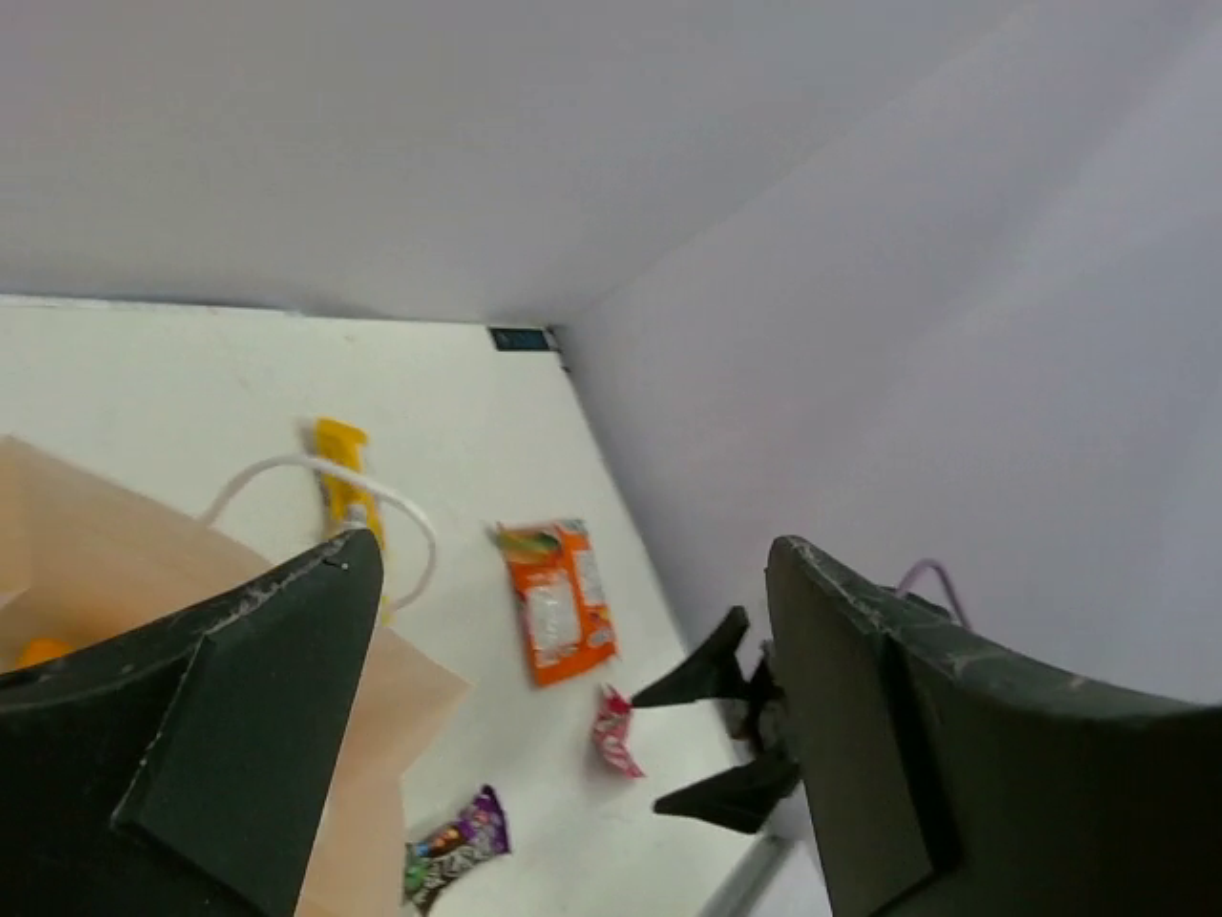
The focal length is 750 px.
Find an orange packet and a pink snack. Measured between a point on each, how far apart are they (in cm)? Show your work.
Orange packet: pixel (548, 554), depth ~ 78.2 cm
Pink snack: pixel (608, 734), depth ~ 74.8 cm
Gap across the image ~ 18.6 cm
Depth gap = 78.2 - 74.8 = 3.4 cm
Distance = sqrt(gap across the image**2 + depth gap**2) = sqrt(18.6**2 + 3.4**2) = 18.9 cm
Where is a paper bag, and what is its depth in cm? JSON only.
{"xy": [100, 558], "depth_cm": 31.6}
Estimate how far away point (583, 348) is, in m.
1.034
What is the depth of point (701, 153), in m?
0.739
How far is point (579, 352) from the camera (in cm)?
103.9
